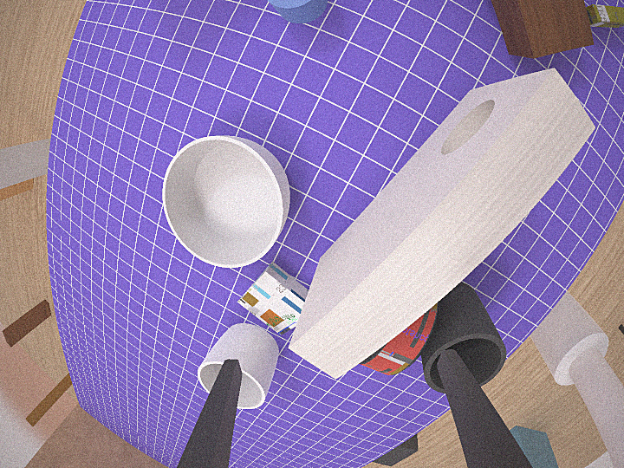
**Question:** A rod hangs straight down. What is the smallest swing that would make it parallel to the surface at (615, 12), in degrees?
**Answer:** Approximately 90 degrees

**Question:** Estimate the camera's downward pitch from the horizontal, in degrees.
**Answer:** Approximately 67 degrees

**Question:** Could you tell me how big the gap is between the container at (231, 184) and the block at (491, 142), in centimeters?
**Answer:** Approximately 4.1 cm

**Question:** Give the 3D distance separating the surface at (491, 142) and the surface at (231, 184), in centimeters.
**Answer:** Approximately 20.6 cm

